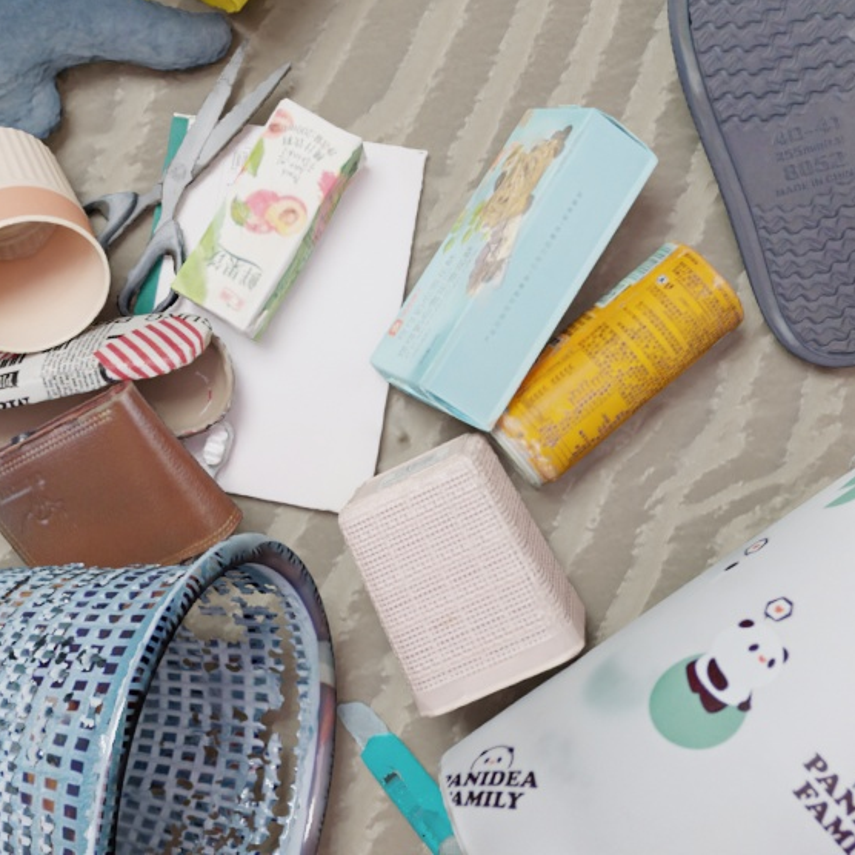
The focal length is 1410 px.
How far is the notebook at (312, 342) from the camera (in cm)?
79.6
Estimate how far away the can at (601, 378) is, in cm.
75.3
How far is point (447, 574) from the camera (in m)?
0.678
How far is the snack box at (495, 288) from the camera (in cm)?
74.9
